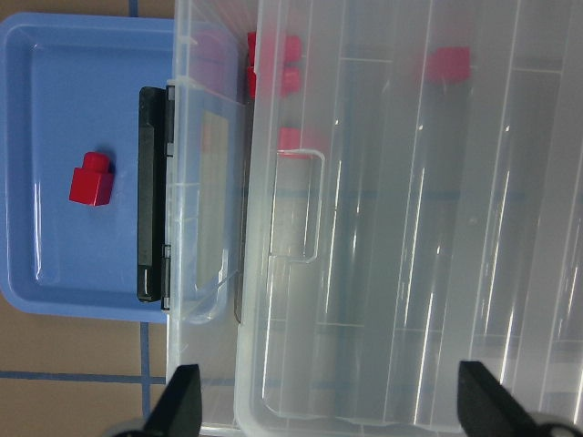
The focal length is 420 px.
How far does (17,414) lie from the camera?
53.5 centimetres

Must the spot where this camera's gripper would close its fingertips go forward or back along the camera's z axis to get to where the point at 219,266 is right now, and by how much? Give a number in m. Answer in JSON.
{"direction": "forward", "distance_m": 0.256}

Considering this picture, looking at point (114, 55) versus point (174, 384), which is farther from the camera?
point (114, 55)

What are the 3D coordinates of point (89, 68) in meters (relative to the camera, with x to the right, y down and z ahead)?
(-0.228, -0.169, 0.471)

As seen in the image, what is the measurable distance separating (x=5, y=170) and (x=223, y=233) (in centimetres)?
26.0

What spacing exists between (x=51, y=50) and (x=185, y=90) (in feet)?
0.877

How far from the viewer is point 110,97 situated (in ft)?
1.556

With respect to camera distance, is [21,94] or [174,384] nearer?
[174,384]

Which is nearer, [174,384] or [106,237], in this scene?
[174,384]

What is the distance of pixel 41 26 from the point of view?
0.446m

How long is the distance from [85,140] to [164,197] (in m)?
0.205

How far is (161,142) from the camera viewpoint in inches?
13.32

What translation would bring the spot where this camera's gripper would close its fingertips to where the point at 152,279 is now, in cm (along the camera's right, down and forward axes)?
(-12.9, -0.9, 18.8)

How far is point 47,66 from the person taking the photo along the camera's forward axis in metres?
0.471

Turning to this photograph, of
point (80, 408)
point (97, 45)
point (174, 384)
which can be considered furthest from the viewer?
point (80, 408)

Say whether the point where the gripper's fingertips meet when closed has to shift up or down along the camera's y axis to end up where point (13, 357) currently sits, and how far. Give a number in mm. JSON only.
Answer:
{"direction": "down", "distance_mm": 113}

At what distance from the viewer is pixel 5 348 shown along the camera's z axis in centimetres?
52.1

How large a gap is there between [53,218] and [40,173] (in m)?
0.053

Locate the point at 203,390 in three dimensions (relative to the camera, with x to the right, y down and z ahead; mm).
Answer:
(-83, 156, 388)

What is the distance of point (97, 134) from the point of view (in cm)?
48.1

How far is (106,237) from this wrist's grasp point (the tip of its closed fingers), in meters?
0.411

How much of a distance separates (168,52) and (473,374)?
449 mm

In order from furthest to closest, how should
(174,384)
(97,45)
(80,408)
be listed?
(80,408), (97,45), (174,384)

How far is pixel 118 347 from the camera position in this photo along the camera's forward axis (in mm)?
516

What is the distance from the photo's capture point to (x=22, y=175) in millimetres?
480

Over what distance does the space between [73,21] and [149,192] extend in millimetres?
249

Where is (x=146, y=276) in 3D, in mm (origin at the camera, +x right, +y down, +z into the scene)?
(-122, 46, 349)
